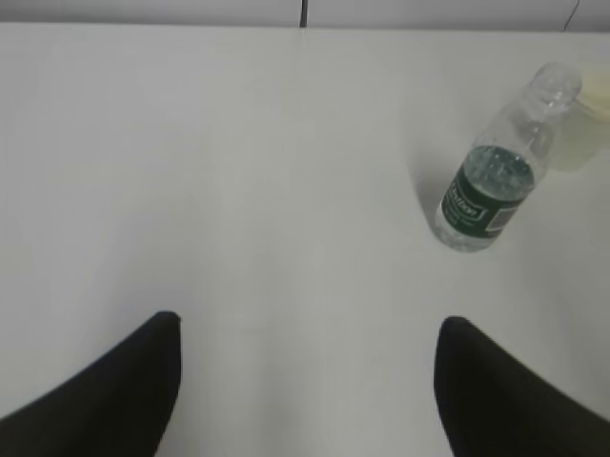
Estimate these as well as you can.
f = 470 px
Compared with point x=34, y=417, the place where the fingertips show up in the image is higher.
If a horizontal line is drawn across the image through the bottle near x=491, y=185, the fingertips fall below it.
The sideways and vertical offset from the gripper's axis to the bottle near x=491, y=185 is 13.7 cm to the right and 3.6 cm down.
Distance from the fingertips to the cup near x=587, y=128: 44.1 cm.
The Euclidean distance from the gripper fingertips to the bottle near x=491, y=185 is 28.0 cm.
